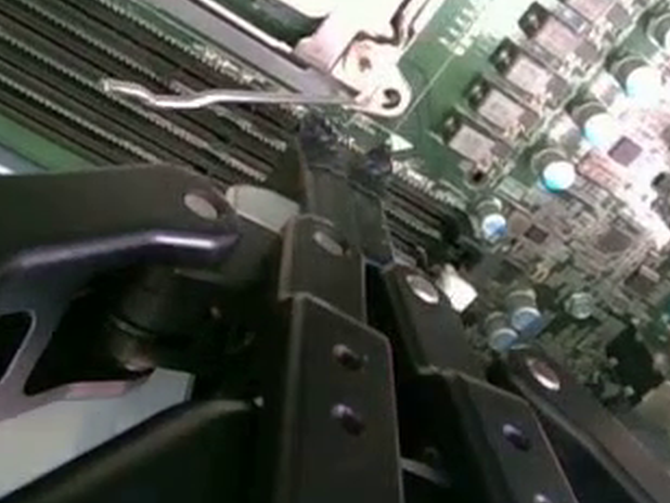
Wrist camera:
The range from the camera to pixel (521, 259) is 0.24m.
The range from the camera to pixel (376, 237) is 0.14m.
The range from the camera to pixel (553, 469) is 0.09m.
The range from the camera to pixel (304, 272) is 0.11m.
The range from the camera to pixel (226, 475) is 0.08m.
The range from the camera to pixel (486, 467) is 0.09m.
